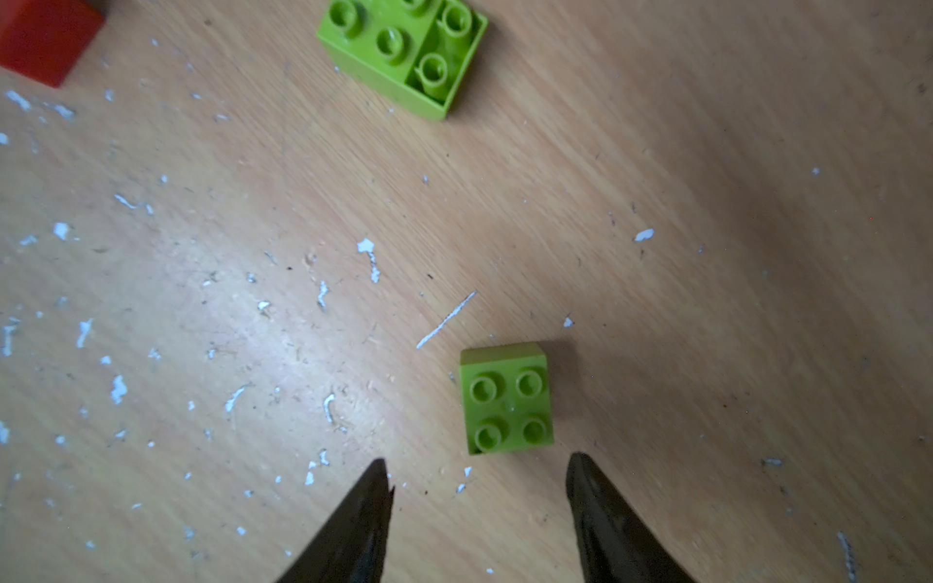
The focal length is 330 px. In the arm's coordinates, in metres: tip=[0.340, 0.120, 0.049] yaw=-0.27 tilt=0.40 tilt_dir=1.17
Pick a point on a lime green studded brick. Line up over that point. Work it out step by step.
Lime green studded brick: pixel (503, 373)
Going straight down, the gripper lands at: (471, 438)
Gap right in the image ≈ 0.011 m
Gap up in the image ≈ 0.022 m
Image right, in the arm's axes = (cos(yaw), sin(yaw)) = (cos(-0.27), sin(-0.27)) = (0.964, -0.267)
Image up, in the arm's axes = (-sin(yaw), cos(yaw)) = (0.267, 0.964)
Move = gap right × image right + gap up × image up = 0.011 × (0.964, -0.267) + 0.022 × (0.267, 0.964) = (0.016, 0.018) m
New position = tip + move = (0.340, 0.120) + (0.016, 0.018) = (0.356, 0.138) m
Distance to move = √(0.016² + 0.018²) = 0.024 m
Lined up before the move (within 0.02 m)? 0.024 ≥ 0.02, so no
